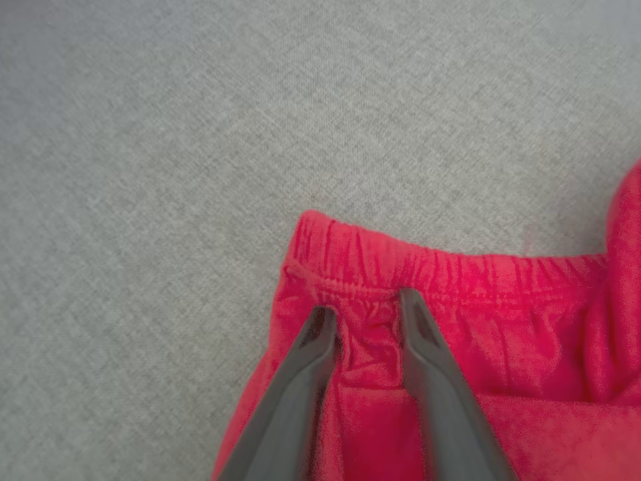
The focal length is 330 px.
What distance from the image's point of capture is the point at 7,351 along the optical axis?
0.109m

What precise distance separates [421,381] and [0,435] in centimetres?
12.7

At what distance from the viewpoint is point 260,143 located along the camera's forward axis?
121 millimetres

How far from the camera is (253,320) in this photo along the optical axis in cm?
10.0

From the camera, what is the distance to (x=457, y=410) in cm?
5.6

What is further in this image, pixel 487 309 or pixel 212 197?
pixel 212 197

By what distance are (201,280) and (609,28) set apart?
206 millimetres

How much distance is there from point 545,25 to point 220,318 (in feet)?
0.587

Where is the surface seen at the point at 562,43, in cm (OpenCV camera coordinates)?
(10.4, -8.5, 13.4)

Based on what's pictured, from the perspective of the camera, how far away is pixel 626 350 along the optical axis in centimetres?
7.9

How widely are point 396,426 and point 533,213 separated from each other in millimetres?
82

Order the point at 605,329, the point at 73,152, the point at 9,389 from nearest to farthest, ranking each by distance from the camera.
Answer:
the point at 605,329 → the point at 9,389 → the point at 73,152

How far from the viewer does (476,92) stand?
0.123m

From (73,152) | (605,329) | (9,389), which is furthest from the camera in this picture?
(73,152)

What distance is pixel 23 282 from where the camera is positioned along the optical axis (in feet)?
0.376

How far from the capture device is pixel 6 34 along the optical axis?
0.153 metres

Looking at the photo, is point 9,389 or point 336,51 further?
point 336,51

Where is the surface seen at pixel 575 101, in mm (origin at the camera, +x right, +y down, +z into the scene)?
(100, -55, 121)

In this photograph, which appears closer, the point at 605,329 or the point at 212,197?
the point at 605,329

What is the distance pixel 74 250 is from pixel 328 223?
83 mm

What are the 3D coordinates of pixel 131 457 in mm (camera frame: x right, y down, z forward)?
(-53, 61, 93)

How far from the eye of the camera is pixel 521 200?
106mm

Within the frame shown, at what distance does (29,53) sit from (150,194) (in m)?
0.090
